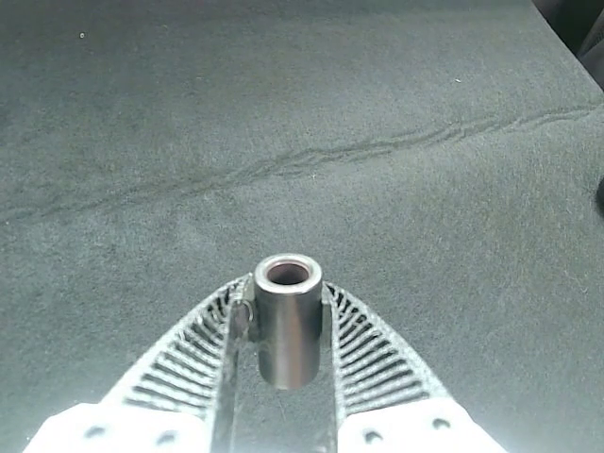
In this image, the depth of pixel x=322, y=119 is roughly 32.5 centimeters.
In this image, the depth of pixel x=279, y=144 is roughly 30.4 centimeters.
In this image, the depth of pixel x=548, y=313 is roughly 29.2 centimeters.
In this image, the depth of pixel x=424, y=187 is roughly 31.8 centimeters.
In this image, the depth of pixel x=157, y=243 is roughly 24.9 centimeters.
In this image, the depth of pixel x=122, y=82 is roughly 29.6 centimeters.
